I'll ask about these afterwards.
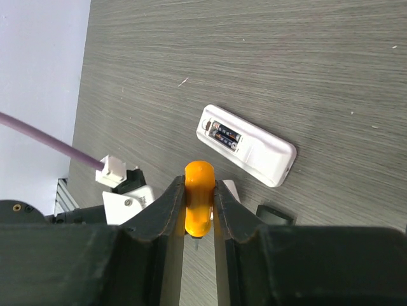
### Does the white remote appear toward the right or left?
right

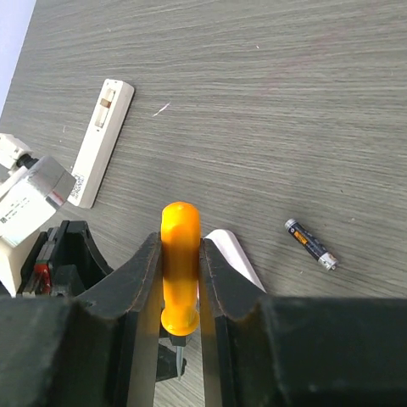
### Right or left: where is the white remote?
left

